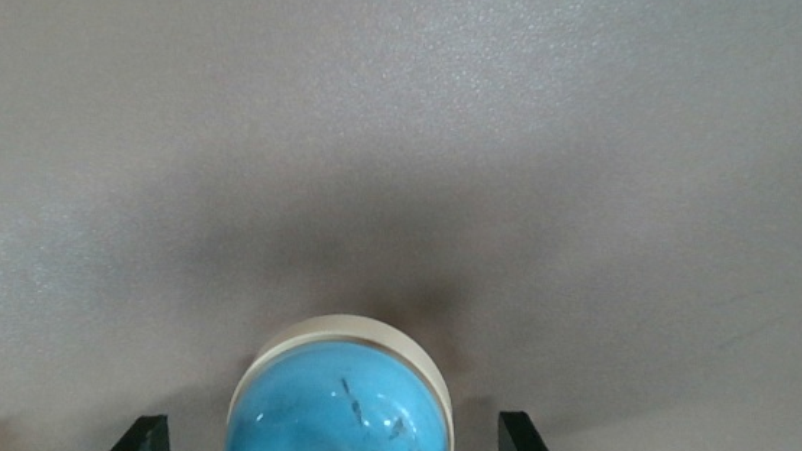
Lining my fingers up with the glossy light-blue dome-shaped bell at pixel (340, 438) takes a sideways move of 0.4 cm to the right.
